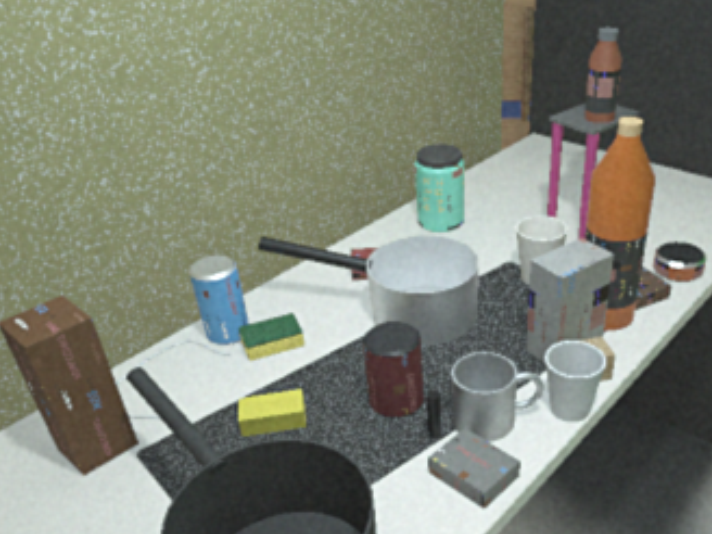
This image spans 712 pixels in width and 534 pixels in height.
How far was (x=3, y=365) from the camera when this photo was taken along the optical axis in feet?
3.67

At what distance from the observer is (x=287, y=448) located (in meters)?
0.79

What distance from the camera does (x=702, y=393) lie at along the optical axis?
1.72m

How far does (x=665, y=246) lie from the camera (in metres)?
1.21

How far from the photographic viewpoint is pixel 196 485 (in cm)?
75.6

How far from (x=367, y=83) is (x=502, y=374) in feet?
2.46

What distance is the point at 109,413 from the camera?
0.93 m

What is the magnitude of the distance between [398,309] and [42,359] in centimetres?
45.9

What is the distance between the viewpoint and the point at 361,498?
0.76 m

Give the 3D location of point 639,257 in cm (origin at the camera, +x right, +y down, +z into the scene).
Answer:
(40.7, -1.5, 102.0)

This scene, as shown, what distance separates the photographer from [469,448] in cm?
86.1

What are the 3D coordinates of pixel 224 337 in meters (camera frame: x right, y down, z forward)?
(-0.192, 0.108, 1.129)
